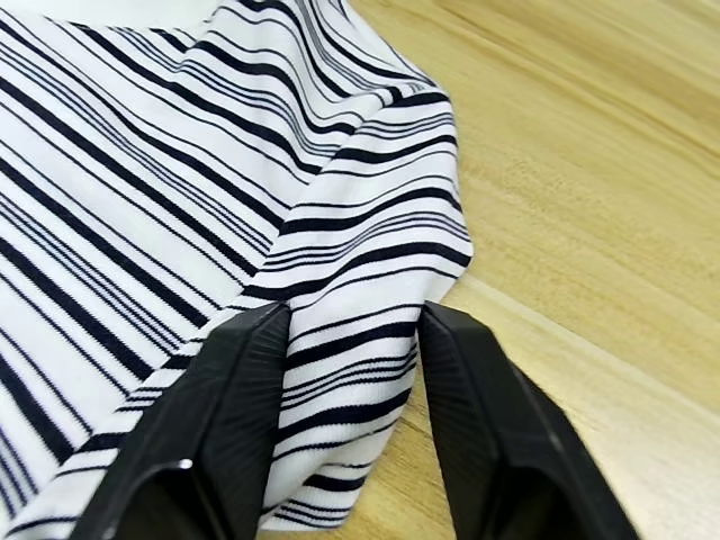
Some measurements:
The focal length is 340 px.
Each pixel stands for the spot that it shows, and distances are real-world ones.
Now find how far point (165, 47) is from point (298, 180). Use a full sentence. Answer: Taking depth into account, point (298, 180) and point (165, 47) are 7.3 cm apart.
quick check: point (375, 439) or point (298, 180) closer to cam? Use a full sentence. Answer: Between point (375, 439) and point (298, 180), the one that comes first in depth is point (375, 439).
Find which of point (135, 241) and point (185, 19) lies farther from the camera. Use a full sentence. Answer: Depth comparison of point (135, 241) and point (185, 19): the farther is point (185, 19).
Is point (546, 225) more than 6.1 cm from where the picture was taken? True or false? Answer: true
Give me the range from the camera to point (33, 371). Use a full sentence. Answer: In this image, the depth of point (33, 371) is roughly 8.5 cm.
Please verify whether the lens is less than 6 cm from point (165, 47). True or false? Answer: false
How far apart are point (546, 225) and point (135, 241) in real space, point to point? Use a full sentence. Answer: Point (135, 241) lies at a distance from point (546, 225) of about 12.9 cm.
